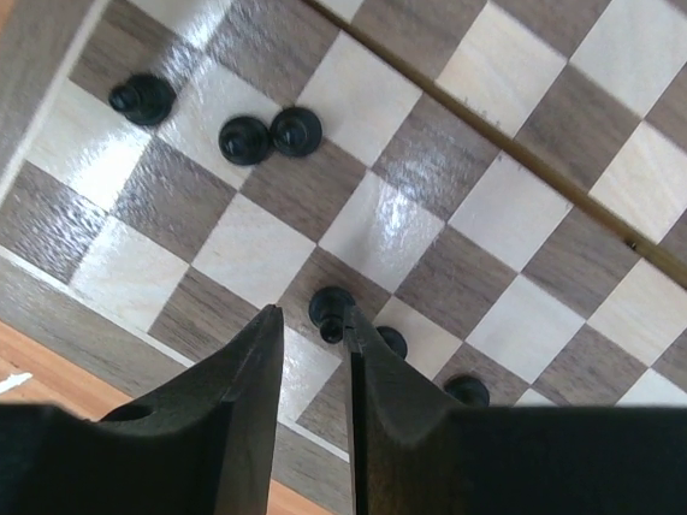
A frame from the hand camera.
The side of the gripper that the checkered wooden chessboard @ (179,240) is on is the left.
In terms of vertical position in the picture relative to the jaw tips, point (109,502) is further down.
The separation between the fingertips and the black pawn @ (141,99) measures 77 millimetres.
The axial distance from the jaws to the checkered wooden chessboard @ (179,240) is 30 millimetres.
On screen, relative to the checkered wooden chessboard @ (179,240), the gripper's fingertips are lower.
